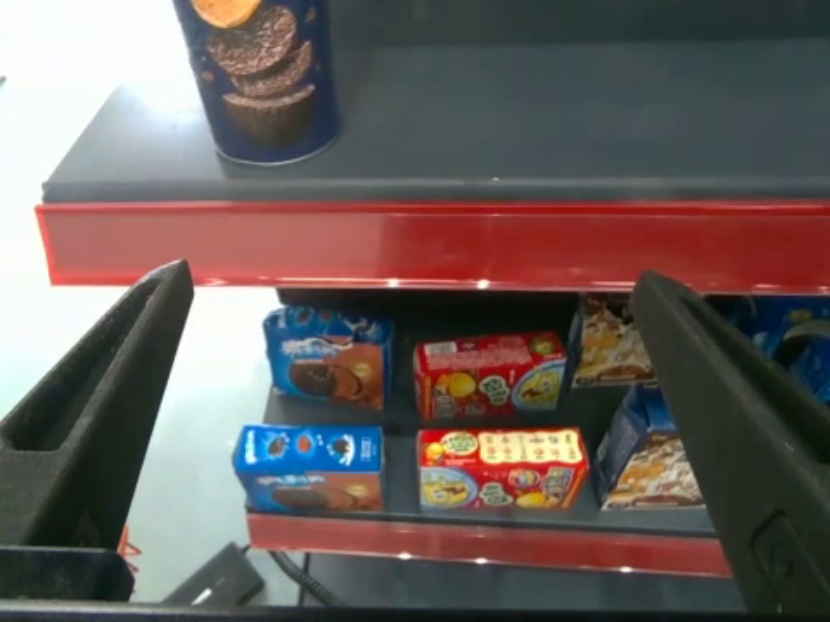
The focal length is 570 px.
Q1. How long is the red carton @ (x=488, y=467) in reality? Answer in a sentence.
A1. Along its longest axis, the red carton @ (x=488, y=467) measures 148 mm.

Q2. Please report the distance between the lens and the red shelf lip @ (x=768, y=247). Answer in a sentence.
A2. The red shelf lip @ (x=768, y=247) appears at a camera distance of 241 mm.

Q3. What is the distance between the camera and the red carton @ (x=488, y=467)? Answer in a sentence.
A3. Measured from the camera, the red carton @ (x=488, y=467) is 499 mm away.

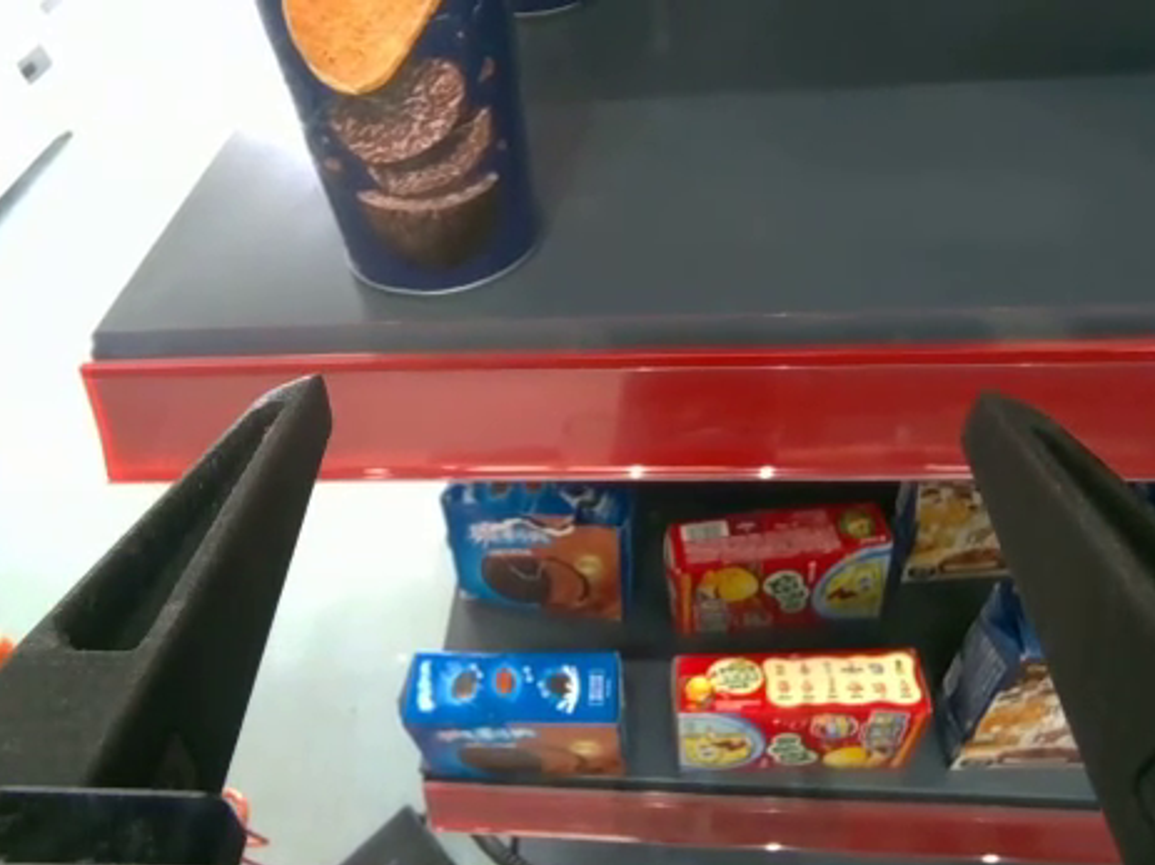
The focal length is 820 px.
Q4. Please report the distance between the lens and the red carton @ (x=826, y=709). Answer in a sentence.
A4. The red carton @ (x=826, y=709) appears at a camera distance of 479 mm.

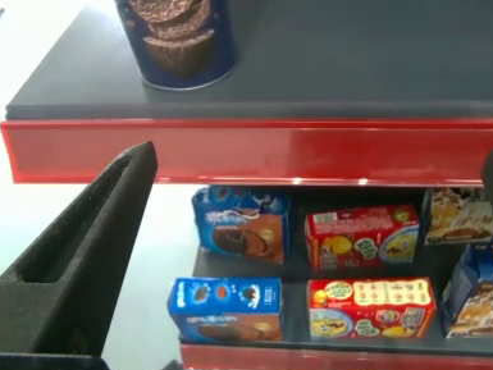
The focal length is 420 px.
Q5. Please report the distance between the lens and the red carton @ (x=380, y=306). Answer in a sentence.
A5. The red carton @ (x=380, y=306) appears at a camera distance of 490 mm.

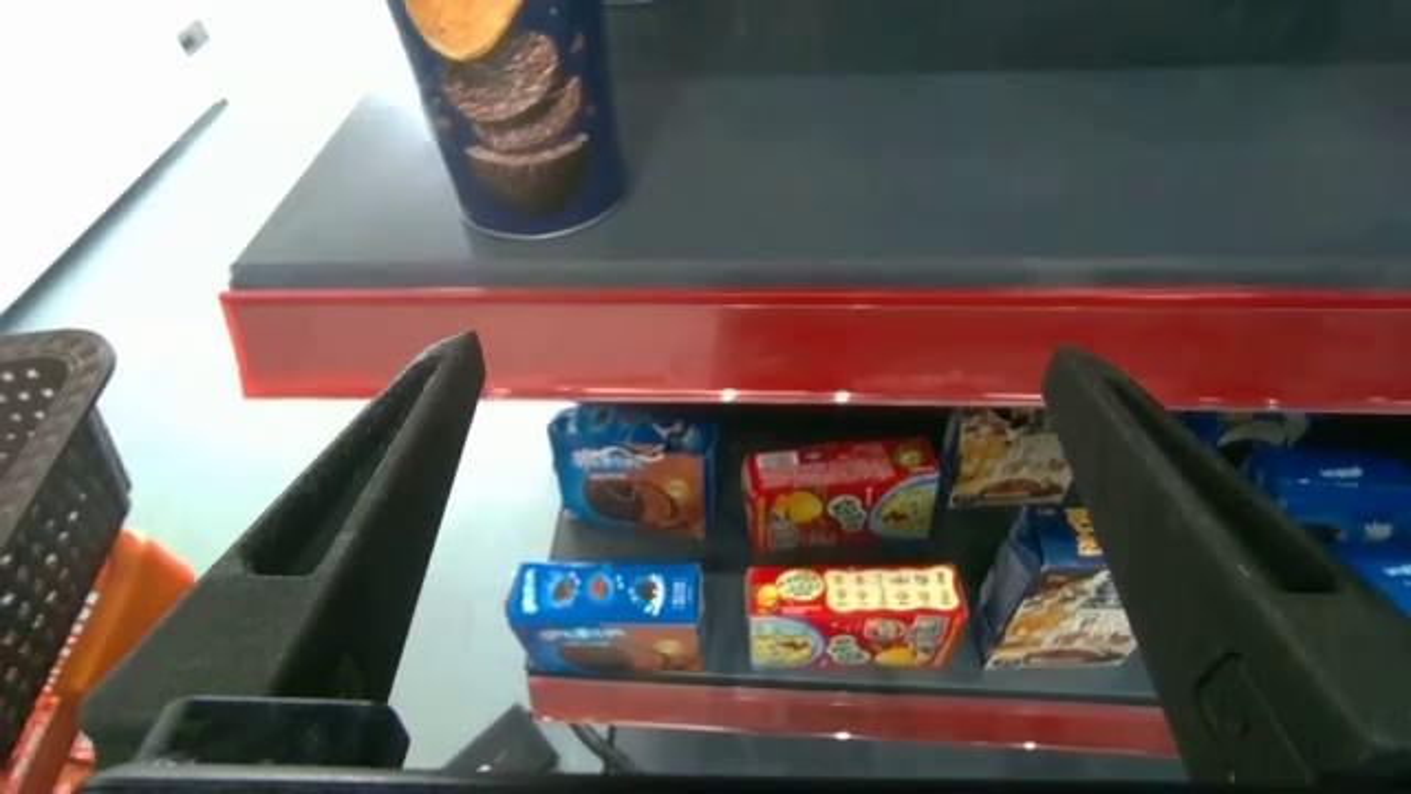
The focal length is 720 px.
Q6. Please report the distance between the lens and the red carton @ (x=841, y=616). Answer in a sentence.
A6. The red carton @ (x=841, y=616) appears at a camera distance of 490 mm.

